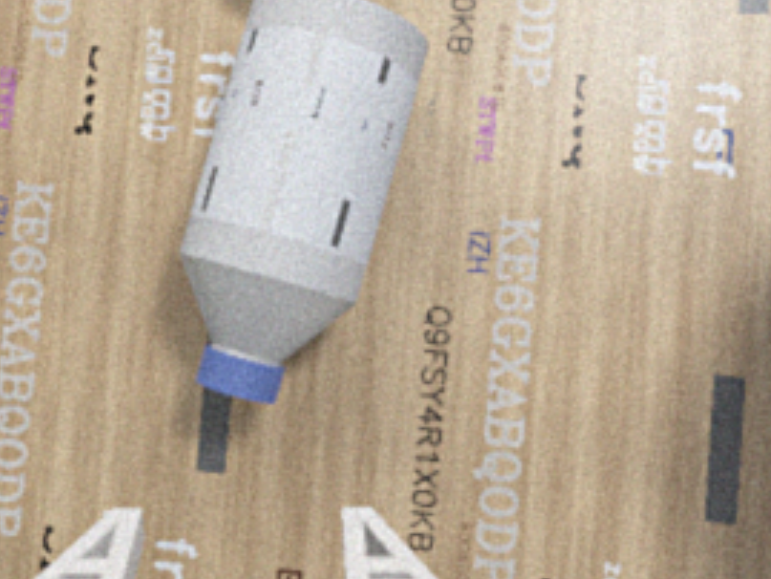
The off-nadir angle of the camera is 3 degrees.
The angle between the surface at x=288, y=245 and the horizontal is 13 degrees.
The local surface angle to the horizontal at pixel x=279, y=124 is 11 degrees.
